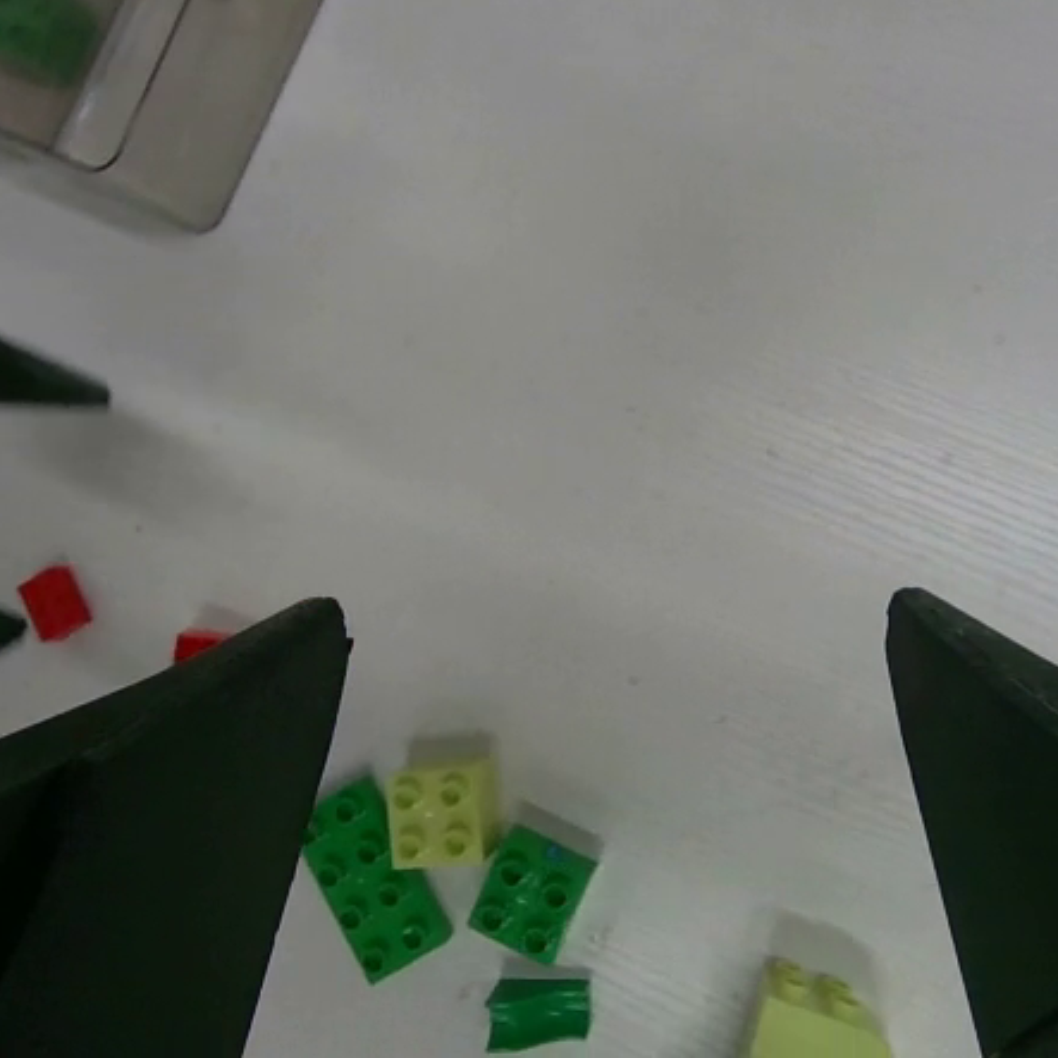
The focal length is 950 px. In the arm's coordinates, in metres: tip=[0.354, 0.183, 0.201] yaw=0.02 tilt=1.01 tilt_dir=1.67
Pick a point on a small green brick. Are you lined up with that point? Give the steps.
Small green brick: at (390, 915)
Going straight down, the gripper lands at: (701, 616)
Error right in the picture ≈ -0.108 m
Error up in the picture ≈ -0.100 m
Picture right, in the arm's axes = (cos(yaw), sin(yaw)) = (cos(0.02), sin(0.02)) = (1.000, 0.020)
Picture up, in the arm's axes = (-sin(yaw), cos(yaw)) = (-0.020, 1.000)
Move = error right × picture right + error up × picture up = -0.108 × (1.000, 0.020) + (-0.100) × (-0.020, 1.000) = (-0.106, -0.102) m
Goal = tip + move = (0.354, 0.183) + (-0.106, -0.102) = (0.248, 0.081) m
Distance to move = √((-0.106)² + (-0.102)²) = 0.147 m
Lined up (within 0.02 m)? 0.147 ≥ 0.02, so no
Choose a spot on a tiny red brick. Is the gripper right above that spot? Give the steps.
Tiny red brick: at (56, 603)
Going straight down, the gripper lands at: (701, 616)
Error right in the picture ≈ -0.241 m
Error up in the picture ≈ 0.008 m
Picture right, in the arm's axes = (cos(yaw), sin(yaw)) = (cos(0.02), sin(0.02)) = (1.000, 0.020)
Picture up, in the arm's axes = (-sin(yaw), cos(yaw)) = (-0.020, 1.000)
Move = error right × picture right + error up × picture up = -0.241 × (1.000, 0.020) + 0.008 × (-0.020, 1.000) = (-0.241, 0.003) m
Goal = tip + move = (0.354, 0.183) + (-0.241, 0.003) = (0.113, 0.186) m
Distance to move = √((-0.241)² + 0.003²) = 0.241 m
Lined up (within 0.02 m)? 0.241 ≥ 0.02, so no
